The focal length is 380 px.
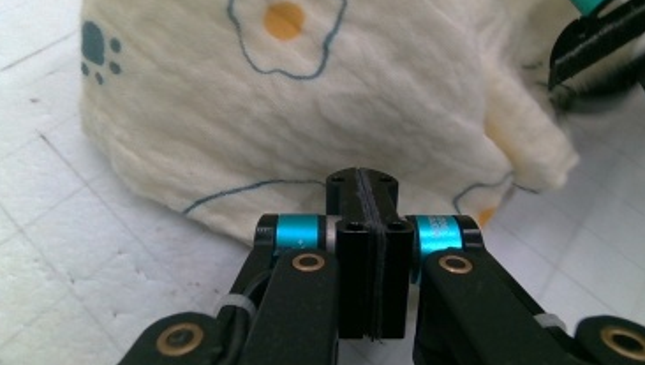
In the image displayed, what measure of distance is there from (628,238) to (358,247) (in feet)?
0.34

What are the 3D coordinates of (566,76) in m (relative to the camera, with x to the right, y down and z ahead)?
(0.068, -0.030, 0.107)

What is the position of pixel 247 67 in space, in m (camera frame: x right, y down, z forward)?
(-0.018, -0.028, 0.093)

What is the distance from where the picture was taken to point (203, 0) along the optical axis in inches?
3.47

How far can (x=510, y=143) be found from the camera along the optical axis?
107 millimetres

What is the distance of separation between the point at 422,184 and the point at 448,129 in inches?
0.61

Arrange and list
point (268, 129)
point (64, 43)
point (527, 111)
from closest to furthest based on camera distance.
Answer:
point (268, 129) → point (527, 111) → point (64, 43)

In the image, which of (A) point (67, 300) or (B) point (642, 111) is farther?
(B) point (642, 111)

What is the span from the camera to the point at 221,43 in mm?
91

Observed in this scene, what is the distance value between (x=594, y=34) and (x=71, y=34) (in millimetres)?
167

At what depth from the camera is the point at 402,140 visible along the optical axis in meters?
0.09

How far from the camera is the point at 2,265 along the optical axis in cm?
9.6

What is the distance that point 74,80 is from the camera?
0.13 meters

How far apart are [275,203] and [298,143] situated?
17mm

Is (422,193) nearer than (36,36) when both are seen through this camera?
Yes

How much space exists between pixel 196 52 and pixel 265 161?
0.03 metres

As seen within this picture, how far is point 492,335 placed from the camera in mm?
54

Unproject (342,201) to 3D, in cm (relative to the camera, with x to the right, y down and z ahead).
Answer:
(0.4, 0.4, 8.1)

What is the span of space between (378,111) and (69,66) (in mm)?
108

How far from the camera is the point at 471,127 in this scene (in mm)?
96

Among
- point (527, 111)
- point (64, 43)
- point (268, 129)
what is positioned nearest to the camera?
point (268, 129)

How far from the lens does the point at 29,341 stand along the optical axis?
0.09 m

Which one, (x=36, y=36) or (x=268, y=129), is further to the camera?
(x=36, y=36)
